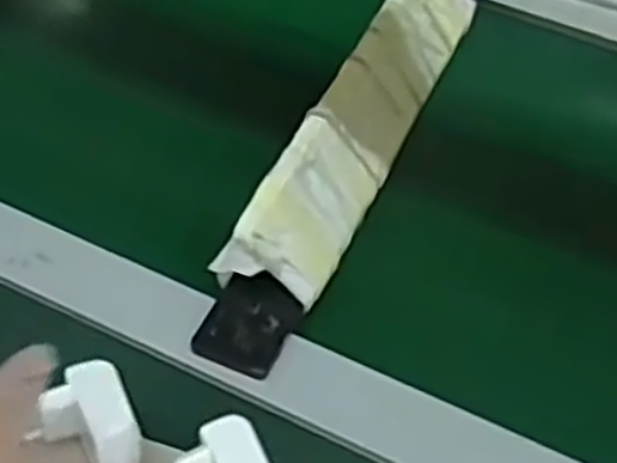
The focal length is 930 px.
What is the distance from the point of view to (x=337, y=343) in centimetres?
70.5

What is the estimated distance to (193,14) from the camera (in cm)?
166.3

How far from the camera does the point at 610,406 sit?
62.6cm

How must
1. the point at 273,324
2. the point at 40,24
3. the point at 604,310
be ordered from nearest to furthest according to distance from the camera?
the point at 273,324 < the point at 604,310 < the point at 40,24

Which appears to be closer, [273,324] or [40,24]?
[273,324]

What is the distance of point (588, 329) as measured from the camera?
64.9cm

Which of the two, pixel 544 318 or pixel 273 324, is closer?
pixel 273 324

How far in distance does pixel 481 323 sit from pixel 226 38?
3.686 feet

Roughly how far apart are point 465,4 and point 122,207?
1.04 meters

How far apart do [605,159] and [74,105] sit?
3.228 ft

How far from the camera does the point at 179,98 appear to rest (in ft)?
5.55

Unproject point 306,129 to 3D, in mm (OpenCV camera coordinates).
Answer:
(-1, -66, 612)

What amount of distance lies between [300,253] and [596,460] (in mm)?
245

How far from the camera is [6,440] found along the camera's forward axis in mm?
378

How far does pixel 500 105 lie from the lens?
1004mm

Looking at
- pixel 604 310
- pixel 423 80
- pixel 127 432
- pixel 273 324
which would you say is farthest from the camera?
pixel 423 80

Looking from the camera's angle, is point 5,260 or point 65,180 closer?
point 5,260

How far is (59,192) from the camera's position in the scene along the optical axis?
1656 mm

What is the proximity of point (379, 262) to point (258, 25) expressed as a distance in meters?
1.08

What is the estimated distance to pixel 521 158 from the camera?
3.287 ft

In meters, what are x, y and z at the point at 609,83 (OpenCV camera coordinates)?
(0.306, -0.151, 0.955)

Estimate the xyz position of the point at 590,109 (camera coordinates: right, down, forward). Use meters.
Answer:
(0.290, -0.126, 0.966)

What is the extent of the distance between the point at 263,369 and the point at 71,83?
1.19 metres
